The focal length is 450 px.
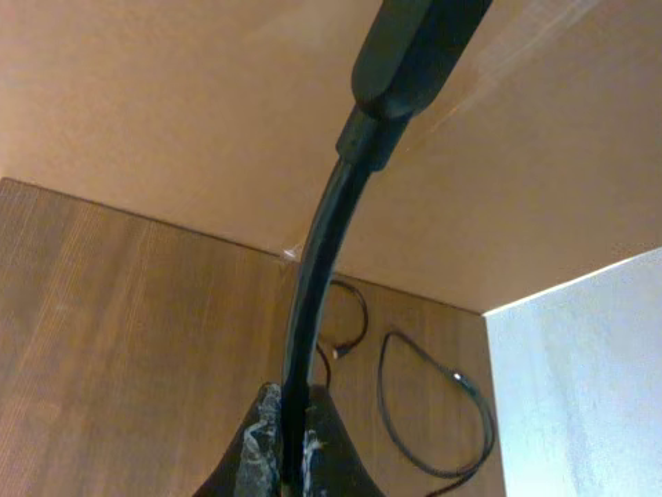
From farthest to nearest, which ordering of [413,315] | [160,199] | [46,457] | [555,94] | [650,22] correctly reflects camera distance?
[413,315]
[160,199]
[46,457]
[555,94]
[650,22]

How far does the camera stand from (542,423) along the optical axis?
707mm

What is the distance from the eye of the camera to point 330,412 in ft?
0.26

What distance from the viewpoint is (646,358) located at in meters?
0.61

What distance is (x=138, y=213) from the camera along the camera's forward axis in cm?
60.3

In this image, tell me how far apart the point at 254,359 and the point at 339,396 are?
0.14 metres

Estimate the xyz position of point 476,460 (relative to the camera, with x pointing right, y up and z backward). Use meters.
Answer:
(0.231, -0.339, -0.727)

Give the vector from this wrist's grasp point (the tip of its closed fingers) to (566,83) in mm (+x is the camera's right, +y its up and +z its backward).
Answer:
(201, 171, -287)

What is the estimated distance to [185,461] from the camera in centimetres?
51.3

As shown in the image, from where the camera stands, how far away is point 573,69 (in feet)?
1.22

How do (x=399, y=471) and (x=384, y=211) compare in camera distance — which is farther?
(x=399, y=471)

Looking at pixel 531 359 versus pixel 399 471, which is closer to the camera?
pixel 399 471

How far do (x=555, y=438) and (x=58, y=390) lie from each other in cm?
68.1

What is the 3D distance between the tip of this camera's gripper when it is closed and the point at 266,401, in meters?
0.02

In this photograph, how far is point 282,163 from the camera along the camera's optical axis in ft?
1.63

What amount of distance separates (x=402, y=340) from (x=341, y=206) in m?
0.70

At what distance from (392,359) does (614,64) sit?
0.50 metres

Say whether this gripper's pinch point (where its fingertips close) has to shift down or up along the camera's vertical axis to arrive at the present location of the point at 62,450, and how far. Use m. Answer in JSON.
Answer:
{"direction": "down", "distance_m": 0.182}

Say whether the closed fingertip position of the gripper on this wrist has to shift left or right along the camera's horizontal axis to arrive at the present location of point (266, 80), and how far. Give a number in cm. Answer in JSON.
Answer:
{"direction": "left", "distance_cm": 5.0}

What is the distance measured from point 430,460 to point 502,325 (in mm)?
281

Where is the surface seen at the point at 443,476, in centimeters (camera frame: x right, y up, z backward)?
(16.9, -34.5, -68.3)

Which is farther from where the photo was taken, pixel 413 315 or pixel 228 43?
pixel 413 315

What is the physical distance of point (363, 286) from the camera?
2.484 ft

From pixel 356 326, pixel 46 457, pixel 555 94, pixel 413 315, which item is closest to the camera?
pixel 555 94

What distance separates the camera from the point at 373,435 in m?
0.65

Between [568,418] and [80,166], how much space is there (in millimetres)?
753

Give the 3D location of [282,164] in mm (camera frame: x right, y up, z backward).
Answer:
(-56, 94, -501)
